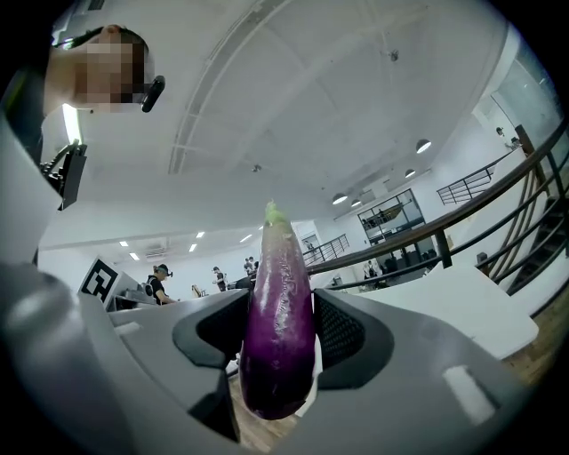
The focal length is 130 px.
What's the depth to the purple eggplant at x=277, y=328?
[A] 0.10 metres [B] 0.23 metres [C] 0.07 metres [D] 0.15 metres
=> C
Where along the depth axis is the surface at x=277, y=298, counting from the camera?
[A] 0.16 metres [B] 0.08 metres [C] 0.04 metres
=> B
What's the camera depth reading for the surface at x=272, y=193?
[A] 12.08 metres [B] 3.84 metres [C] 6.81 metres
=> B
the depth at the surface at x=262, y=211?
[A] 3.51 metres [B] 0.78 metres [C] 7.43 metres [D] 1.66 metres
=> A
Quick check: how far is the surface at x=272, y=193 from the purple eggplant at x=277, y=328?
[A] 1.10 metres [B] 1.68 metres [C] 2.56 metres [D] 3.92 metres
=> D
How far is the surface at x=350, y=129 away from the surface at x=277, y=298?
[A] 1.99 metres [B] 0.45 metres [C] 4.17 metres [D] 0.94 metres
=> C
